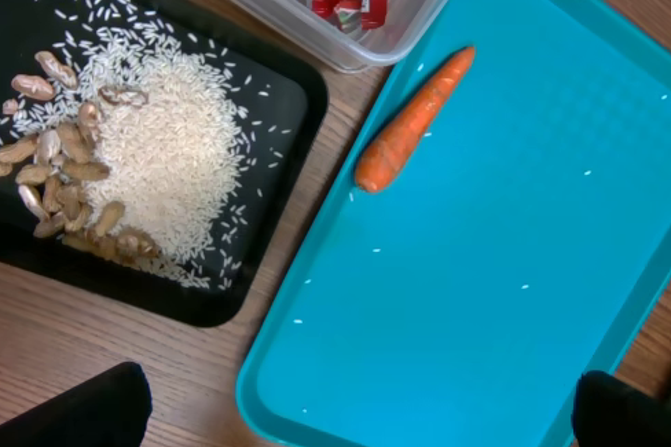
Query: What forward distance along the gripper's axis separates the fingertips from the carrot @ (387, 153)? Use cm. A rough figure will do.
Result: 23cm
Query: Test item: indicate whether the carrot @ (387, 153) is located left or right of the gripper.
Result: right
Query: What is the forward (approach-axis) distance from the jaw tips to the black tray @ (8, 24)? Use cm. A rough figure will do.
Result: 23cm
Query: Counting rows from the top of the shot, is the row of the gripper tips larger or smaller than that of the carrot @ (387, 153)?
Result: larger
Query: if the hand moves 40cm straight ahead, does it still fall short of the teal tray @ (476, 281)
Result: no
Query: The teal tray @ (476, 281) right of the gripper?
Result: yes
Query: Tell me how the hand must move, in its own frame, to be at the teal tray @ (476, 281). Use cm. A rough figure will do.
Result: right 9cm, down 13cm, forward 24cm
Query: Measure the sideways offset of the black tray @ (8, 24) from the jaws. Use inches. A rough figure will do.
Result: left 9in
